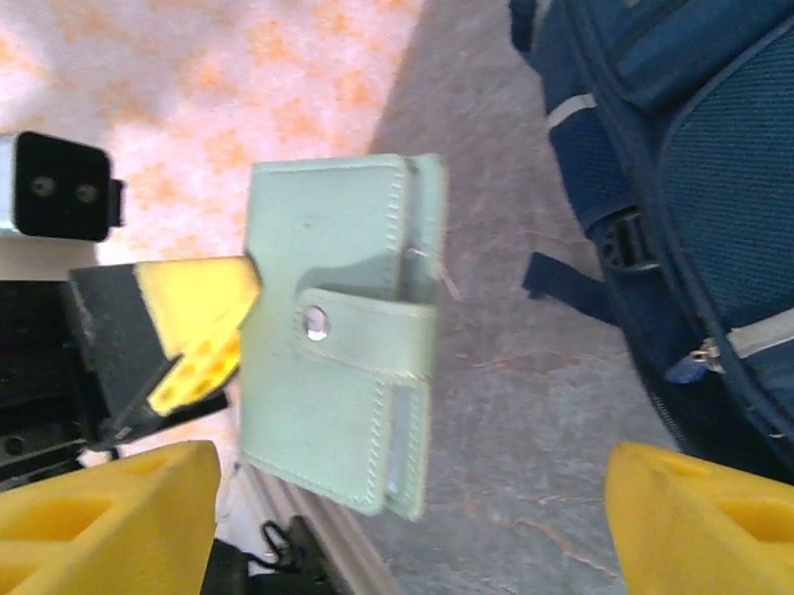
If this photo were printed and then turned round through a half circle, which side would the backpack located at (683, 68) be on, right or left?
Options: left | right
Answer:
left
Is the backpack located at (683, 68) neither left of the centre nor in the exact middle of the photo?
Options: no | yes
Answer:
yes
